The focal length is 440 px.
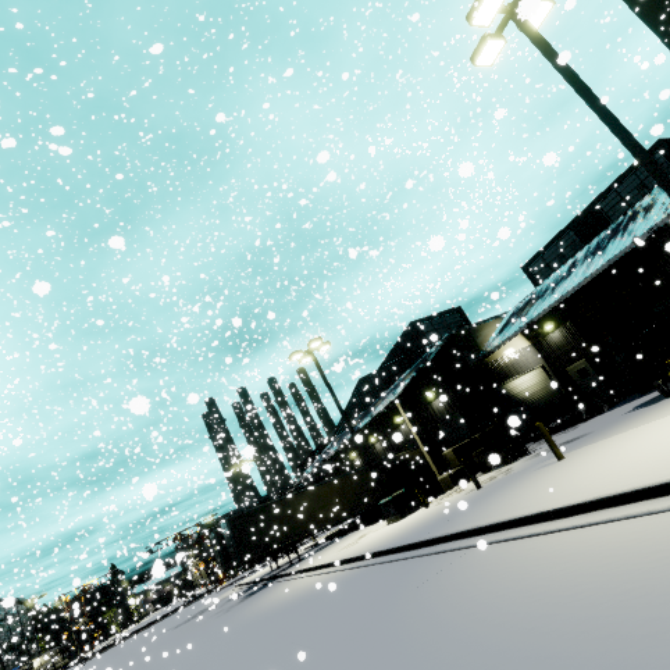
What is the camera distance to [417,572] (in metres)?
9.46

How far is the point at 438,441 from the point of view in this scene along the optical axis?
31.6m

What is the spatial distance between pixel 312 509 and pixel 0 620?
78093mm

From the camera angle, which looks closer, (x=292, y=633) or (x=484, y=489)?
(x=292, y=633)

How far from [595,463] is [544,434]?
3241 millimetres

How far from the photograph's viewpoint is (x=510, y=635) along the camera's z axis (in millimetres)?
4471

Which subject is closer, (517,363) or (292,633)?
(292,633)

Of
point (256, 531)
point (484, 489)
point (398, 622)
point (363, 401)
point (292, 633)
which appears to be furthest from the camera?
point (363, 401)

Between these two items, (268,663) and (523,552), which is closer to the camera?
(523,552)

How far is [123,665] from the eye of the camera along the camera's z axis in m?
23.3

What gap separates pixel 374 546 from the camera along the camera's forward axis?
49.3 feet

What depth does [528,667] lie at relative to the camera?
12.3ft

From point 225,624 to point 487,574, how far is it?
15111 mm

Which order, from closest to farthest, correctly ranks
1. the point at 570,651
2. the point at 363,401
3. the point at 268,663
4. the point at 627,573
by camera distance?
the point at 570,651
the point at 627,573
the point at 268,663
the point at 363,401

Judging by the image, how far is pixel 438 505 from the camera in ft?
57.3

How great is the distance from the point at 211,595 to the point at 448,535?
50.0 meters

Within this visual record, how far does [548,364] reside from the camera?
2967 centimetres

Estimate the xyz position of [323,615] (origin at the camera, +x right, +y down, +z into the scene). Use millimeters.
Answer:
(-278, 6685, 10055)

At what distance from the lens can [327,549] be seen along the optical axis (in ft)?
80.3

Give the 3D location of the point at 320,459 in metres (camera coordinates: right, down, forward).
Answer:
(-1.31, 11.35, 39.07)

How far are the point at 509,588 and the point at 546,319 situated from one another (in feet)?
85.8

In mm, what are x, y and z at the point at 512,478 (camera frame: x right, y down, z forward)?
(5685, 4689, 13997)

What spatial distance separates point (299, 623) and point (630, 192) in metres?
28.3
